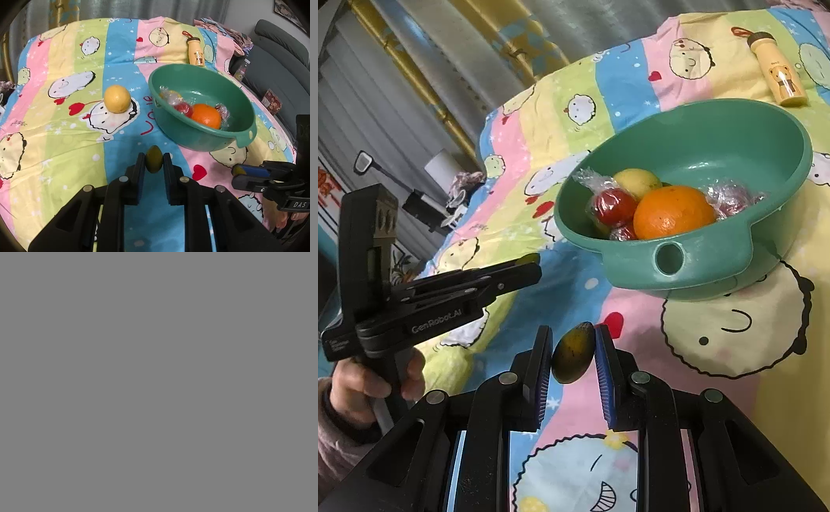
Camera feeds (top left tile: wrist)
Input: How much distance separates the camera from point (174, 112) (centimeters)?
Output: 13.4
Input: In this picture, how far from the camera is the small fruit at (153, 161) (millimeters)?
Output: 111
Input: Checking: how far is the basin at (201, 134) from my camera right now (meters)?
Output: 0.135
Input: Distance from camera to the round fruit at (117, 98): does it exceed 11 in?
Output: no
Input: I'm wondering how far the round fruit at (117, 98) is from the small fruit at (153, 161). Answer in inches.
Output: 5.5
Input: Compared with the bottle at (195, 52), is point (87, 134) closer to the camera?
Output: yes
